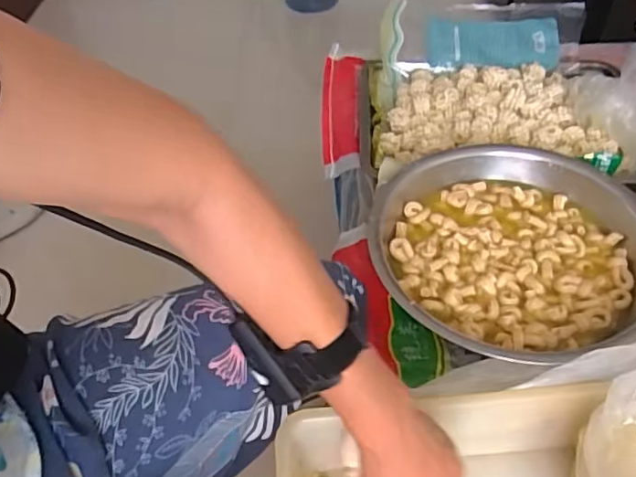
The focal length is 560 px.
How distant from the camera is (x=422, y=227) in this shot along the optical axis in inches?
26.83

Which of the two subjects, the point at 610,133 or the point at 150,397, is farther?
the point at 610,133

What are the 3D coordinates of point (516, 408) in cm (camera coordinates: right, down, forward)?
(17.5, 15.0, 48.4)

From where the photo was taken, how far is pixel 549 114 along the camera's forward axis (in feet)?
2.710

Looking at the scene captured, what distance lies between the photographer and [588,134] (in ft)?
2.602

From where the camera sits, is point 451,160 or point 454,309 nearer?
point 454,309

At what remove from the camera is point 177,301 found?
502 mm

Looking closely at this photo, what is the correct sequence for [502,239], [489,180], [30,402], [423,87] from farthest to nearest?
1. [423,87]
2. [489,180]
3. [502,239]
4. [30,402]

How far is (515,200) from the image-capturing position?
0.696m

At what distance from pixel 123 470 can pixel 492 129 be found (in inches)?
25.07

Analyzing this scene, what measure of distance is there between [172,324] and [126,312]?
44 millimetres

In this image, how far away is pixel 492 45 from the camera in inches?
38.56

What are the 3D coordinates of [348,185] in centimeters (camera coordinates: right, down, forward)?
(4.4, -7.6, 80.0)

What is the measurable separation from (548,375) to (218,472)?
0.320 metres

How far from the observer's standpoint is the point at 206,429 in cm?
49.8

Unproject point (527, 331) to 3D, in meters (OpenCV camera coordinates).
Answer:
(0.211, 0.093, 0.554)

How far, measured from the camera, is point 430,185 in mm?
720

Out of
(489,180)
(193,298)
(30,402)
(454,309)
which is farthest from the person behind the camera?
(489,180)

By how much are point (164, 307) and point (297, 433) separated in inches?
6.20

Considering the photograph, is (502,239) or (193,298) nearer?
(193,298)

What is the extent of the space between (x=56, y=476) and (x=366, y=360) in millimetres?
249

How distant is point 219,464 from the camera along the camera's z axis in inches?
20.80

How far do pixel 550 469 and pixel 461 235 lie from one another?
269 millimetres
